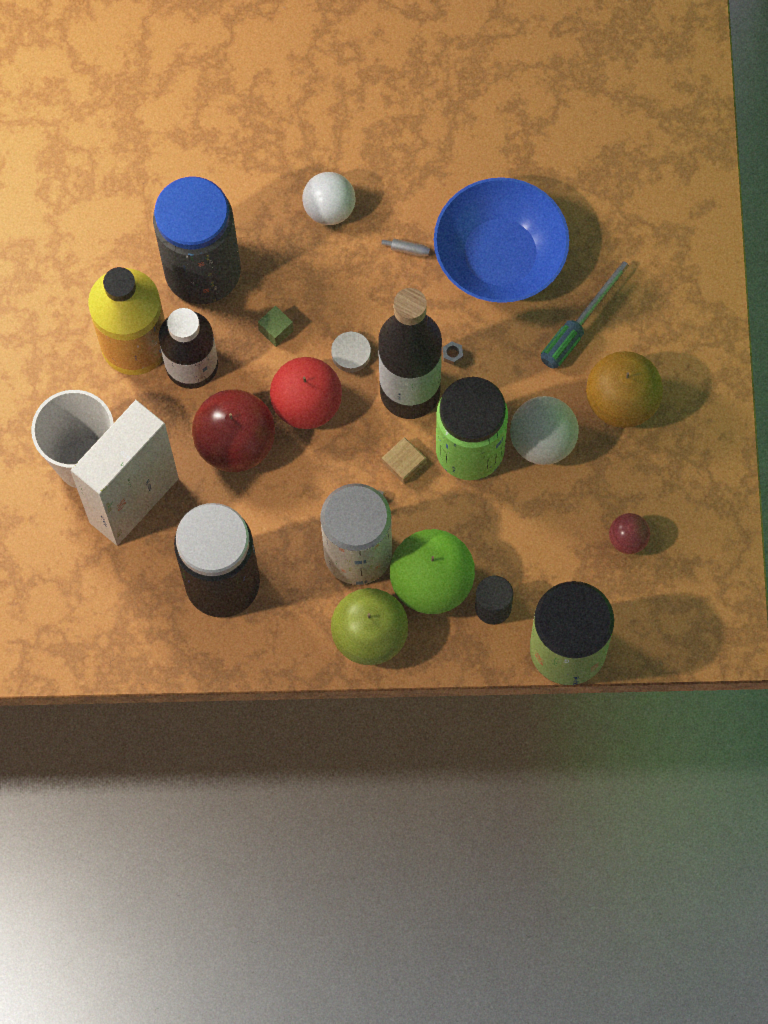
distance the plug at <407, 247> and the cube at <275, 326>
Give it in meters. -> About 0.16 metres.
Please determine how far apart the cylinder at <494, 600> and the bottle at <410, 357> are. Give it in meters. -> About 0.24 metres.
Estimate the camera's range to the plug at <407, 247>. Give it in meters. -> About 2.78 metres.
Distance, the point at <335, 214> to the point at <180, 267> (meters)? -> About 0.18 metres.
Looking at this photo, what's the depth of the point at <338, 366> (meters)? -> About 2.75 metres.
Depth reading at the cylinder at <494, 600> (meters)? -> About 2.62 metres.
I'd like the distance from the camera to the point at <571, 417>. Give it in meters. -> About 2.67 metres.
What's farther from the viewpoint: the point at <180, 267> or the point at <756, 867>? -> The point at <756, 867>.
